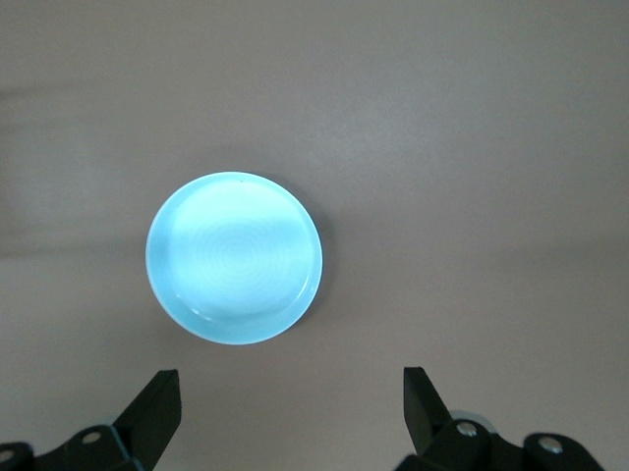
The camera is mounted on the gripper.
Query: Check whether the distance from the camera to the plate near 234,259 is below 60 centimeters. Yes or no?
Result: Yes
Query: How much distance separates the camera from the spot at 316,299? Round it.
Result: 43 centimeters
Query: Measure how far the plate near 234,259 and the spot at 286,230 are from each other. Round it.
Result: 7 centimeters
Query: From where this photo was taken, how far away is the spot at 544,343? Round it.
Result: 43 centimeters
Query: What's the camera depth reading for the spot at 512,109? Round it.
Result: 39 centimeters
